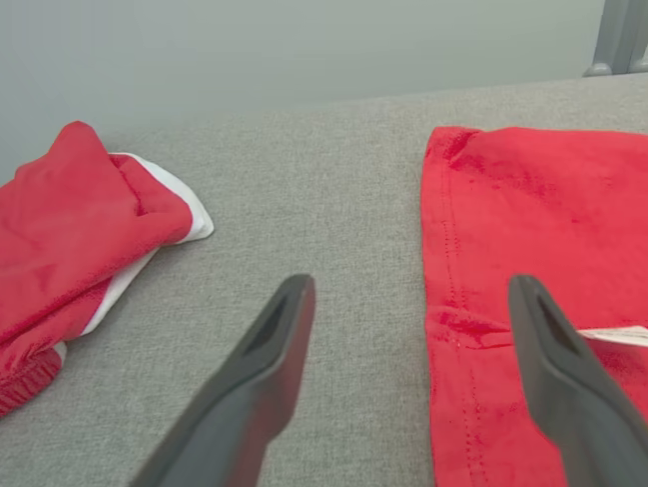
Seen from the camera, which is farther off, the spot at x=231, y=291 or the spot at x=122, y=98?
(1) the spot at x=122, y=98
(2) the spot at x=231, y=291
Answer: (1) the spot at x=122, y=98
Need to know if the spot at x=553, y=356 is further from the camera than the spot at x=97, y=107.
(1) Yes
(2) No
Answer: (2) No
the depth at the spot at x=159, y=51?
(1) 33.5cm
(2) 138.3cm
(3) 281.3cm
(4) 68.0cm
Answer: (4) 68.0cm
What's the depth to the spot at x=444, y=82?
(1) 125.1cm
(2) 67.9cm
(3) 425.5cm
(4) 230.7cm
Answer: (2) 67.9cm
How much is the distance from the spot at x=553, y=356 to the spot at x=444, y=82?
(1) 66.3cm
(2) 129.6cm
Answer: (1) 66.3cm
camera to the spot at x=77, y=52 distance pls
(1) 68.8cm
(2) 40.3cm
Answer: (1) 68.8cm
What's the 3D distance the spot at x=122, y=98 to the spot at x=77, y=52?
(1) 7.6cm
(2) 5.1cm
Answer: (1) 7.6cm
